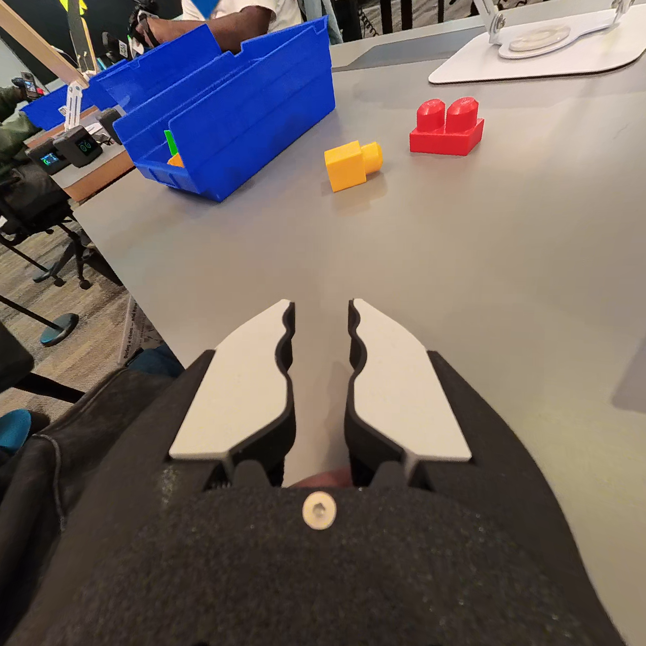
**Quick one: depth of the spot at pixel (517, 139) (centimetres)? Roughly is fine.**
Somewhere near 26 cm.

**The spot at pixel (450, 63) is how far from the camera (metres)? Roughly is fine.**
I'd estimate 0.40 m.

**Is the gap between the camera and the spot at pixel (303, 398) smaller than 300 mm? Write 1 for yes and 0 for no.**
1

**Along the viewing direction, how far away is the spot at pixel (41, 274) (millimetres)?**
Its depth is about 2321 mm.

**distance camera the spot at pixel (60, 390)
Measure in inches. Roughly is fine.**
Its depth is about 23 in.

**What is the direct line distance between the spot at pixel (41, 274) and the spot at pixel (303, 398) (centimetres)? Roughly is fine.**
Best guess: 325 cm.

